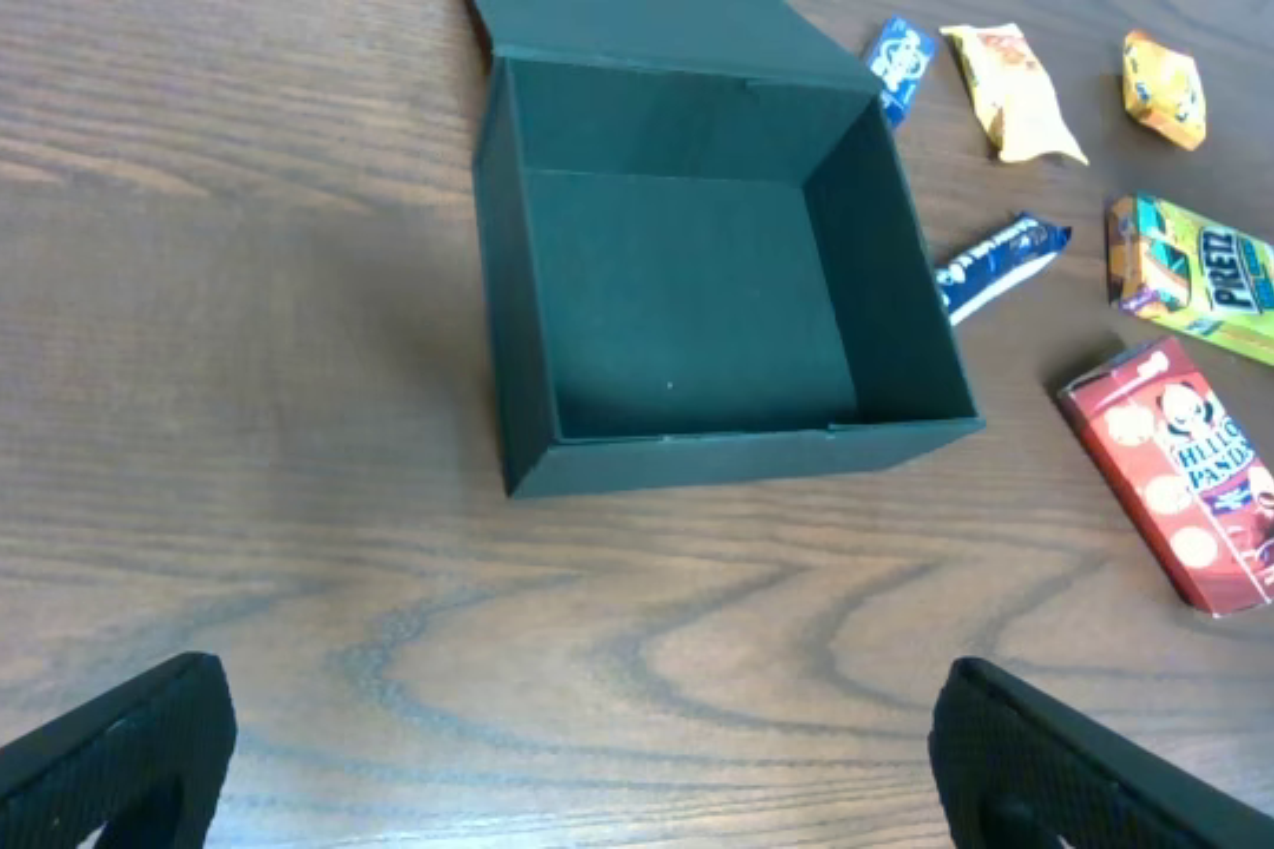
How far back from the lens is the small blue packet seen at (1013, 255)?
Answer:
452 mm
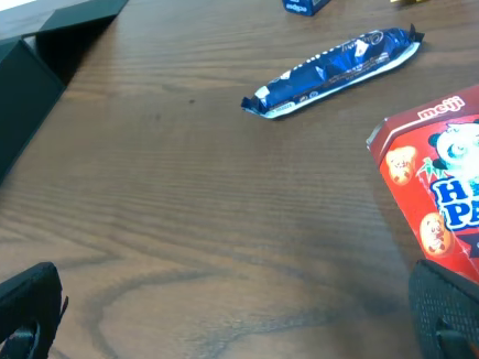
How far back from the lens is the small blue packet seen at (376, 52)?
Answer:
273 mm
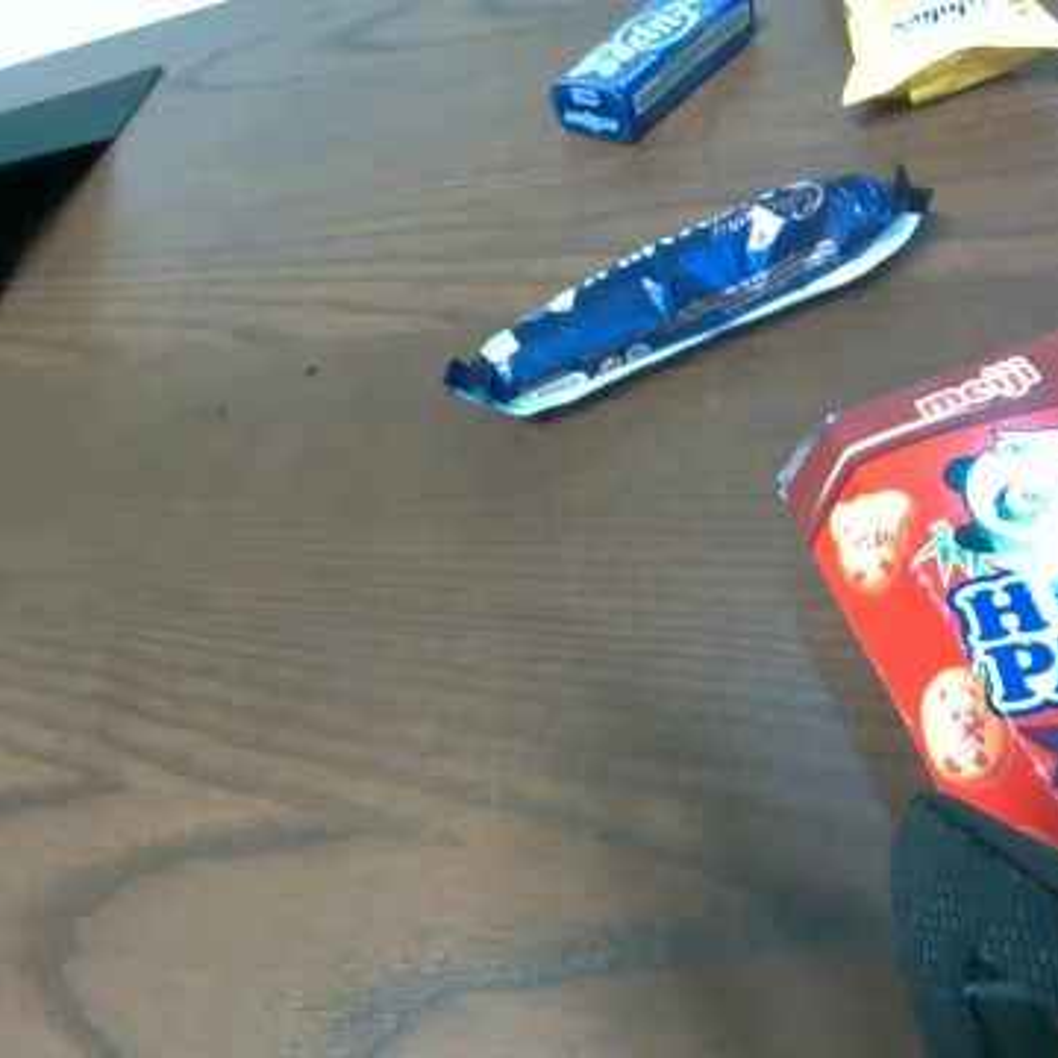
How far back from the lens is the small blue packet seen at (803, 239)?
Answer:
273 mm
